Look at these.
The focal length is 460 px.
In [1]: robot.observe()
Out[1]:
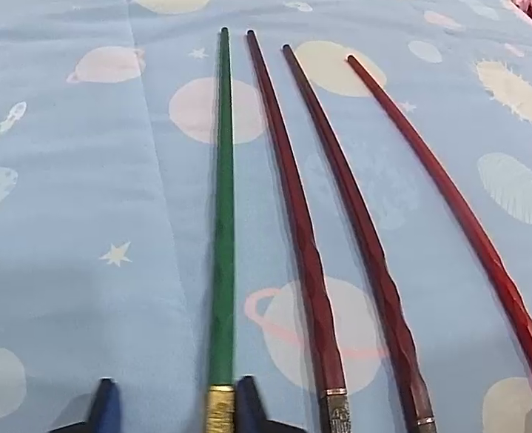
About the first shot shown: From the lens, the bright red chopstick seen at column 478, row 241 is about 179 millimetres away.
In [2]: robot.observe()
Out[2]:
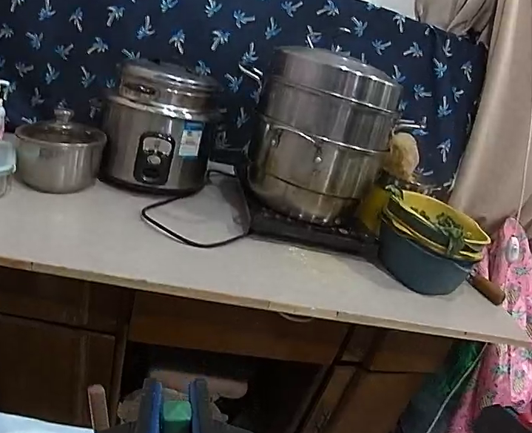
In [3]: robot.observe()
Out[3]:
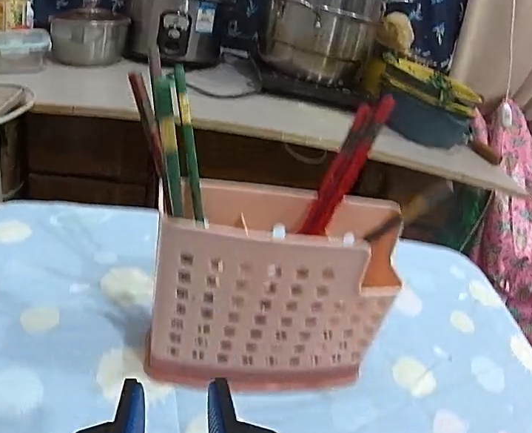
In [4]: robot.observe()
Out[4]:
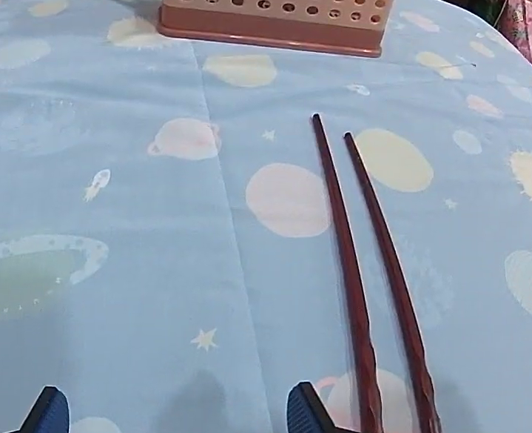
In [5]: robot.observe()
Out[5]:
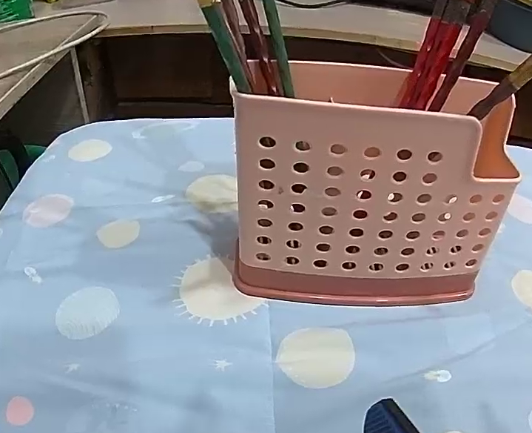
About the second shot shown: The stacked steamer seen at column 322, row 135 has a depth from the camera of 818 millimetres.
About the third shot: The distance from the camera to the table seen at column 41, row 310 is 359 millimetres.
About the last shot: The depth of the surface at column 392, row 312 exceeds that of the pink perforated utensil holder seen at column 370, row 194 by 46 millimetres.
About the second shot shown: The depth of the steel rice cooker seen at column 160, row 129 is 864 millimetres.
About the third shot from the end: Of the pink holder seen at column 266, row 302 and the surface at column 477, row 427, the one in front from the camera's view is the pink holder seen at column 266, row 302.
